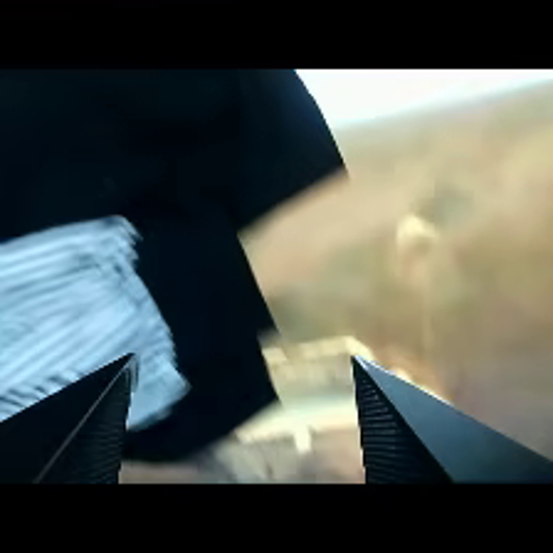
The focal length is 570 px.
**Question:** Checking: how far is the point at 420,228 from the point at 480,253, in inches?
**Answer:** approximately 1.5 in

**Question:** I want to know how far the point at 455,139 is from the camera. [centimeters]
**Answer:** approximately 34.0 cm

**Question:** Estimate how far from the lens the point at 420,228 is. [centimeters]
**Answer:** approximately 34.5 cm

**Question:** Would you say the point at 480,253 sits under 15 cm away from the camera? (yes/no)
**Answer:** no

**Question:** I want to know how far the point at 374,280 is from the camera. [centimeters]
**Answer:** approximately 35.0 cm

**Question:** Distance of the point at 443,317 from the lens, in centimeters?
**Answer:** approximately 34.4 cm

